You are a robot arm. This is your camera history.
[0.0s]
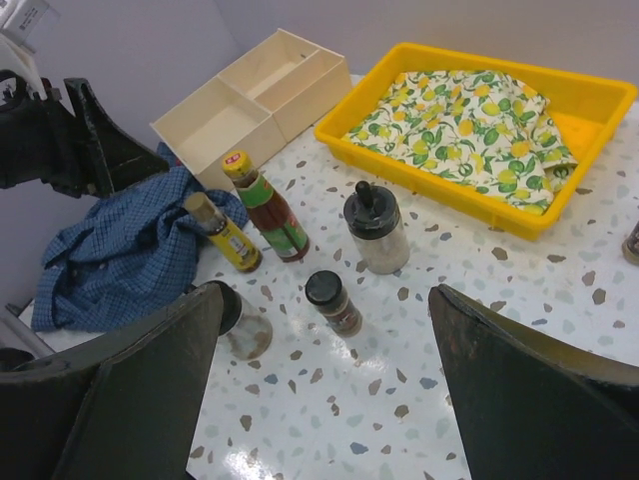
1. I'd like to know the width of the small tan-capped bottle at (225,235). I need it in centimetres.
3.8 cm
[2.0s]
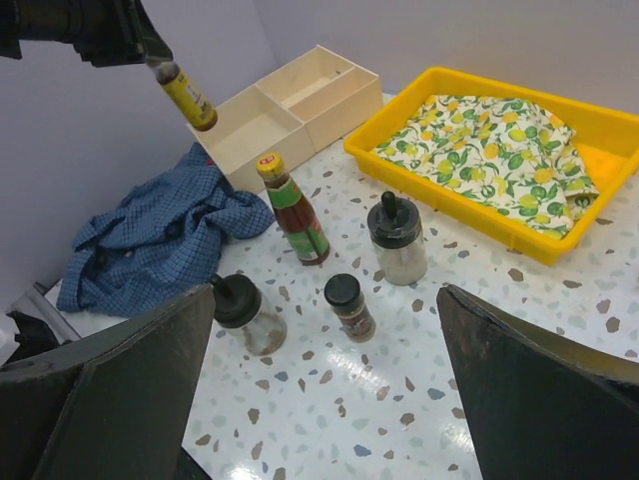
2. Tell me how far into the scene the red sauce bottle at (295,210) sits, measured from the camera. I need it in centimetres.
50.5 cm
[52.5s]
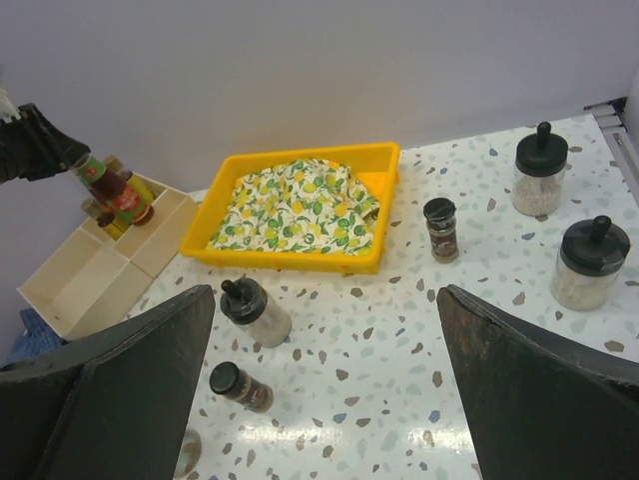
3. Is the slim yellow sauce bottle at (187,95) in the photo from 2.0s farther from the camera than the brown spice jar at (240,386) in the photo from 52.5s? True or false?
True
